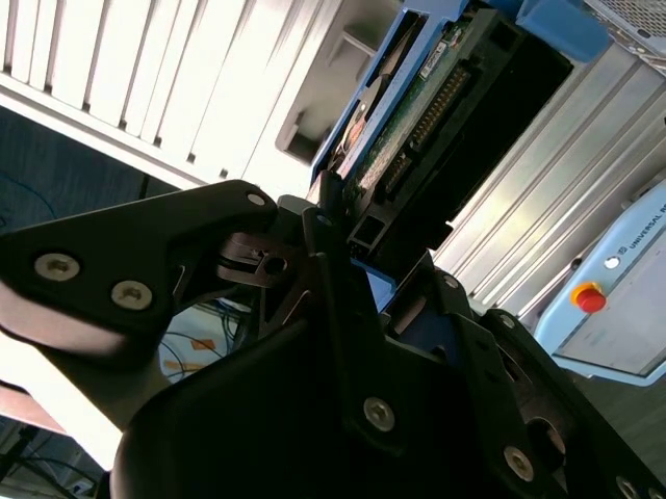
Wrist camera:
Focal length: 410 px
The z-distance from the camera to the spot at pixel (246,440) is 6.1 cm.
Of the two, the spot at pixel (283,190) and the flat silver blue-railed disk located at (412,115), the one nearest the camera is the flat silver blue-railed disk located at (412,115).
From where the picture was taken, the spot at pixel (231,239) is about 10.6 cm away.
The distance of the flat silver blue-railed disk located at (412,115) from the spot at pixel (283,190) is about 37.8 cm.
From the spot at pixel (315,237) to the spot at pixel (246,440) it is 5.7 cm.
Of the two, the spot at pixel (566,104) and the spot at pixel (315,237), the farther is the spot at pixel (566,104).
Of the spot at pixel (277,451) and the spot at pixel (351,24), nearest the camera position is the spot at pixel (277,451).
